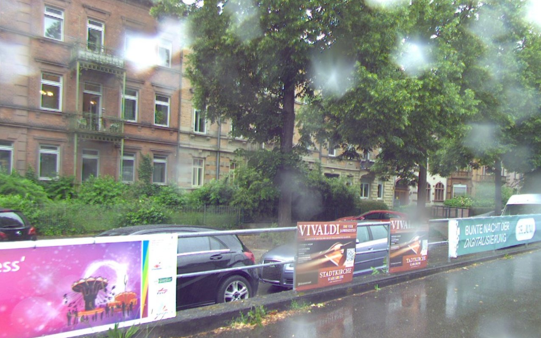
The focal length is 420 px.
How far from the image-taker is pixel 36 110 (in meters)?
22.7

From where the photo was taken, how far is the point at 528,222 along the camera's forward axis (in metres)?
10.3

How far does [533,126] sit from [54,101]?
31.0 metres

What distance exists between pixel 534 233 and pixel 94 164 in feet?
74.5

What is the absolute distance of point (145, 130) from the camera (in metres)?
26.5

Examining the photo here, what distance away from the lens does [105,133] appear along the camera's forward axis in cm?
2353

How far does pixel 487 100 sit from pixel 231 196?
538 inches

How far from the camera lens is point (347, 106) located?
12246 mm

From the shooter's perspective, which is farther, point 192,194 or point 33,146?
point 192,194

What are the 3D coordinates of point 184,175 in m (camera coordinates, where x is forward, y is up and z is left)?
(28.11, -0.42, 5.66)

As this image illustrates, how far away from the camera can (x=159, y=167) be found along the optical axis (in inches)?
1100

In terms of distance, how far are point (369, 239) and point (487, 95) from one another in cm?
1441

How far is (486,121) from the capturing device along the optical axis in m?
21.2

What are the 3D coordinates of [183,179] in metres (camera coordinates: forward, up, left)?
(28.10, -0.67, 5.67)

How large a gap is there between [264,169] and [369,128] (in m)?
4.96

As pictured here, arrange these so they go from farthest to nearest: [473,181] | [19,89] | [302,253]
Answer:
[473,181] → [19,89] → [302,253]

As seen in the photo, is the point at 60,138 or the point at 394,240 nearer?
the point at 394,240

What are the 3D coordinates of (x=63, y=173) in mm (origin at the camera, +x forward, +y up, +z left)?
(23144, -282, 11076)

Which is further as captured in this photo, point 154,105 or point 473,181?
point 473,181

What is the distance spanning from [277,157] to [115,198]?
11237 millimetres

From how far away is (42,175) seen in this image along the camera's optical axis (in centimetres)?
2357

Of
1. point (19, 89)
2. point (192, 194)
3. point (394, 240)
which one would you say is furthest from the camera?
point (192, 194)

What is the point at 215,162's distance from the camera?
29698 millimetres
